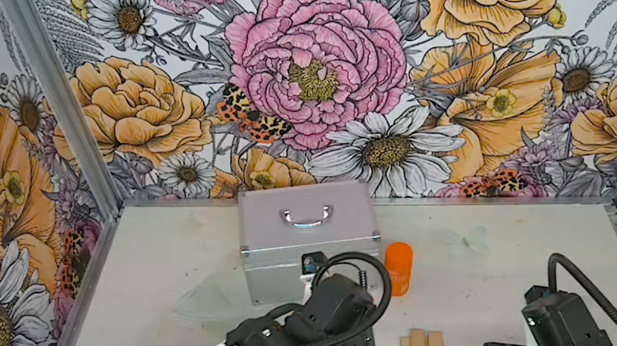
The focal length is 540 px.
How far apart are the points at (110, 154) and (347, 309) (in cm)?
82.2
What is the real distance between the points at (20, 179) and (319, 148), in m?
0.562
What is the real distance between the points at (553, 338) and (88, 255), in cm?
100.3
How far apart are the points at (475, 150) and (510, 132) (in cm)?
8.1
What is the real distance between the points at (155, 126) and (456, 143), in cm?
63.2
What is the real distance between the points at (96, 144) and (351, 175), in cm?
55.3
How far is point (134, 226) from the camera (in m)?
1.192
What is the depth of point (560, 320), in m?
0.587
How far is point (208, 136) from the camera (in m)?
1.138
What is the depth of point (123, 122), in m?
1.113
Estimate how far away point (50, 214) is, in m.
1.035
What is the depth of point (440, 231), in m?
1.200
